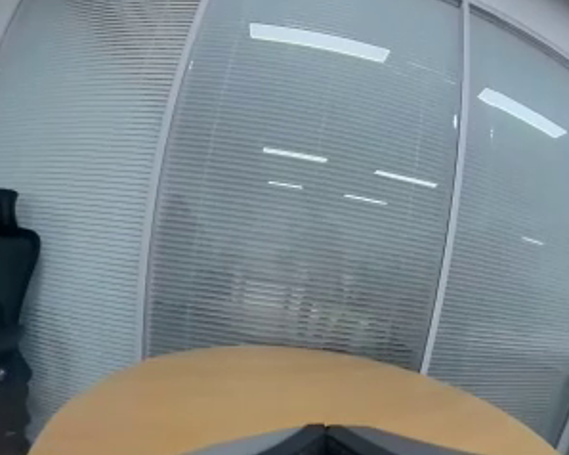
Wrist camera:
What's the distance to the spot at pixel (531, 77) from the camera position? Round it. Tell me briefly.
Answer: Around 109 cm.
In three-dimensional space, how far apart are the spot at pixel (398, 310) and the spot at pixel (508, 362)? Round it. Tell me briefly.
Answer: Around 65 cm.
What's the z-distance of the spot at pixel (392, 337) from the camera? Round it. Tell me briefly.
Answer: Around 99 cm.
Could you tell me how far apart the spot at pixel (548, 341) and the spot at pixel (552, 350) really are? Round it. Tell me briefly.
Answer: Roughly 7 cm in a straight line.
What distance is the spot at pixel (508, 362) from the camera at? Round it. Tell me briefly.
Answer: Estimated at 98 cm.
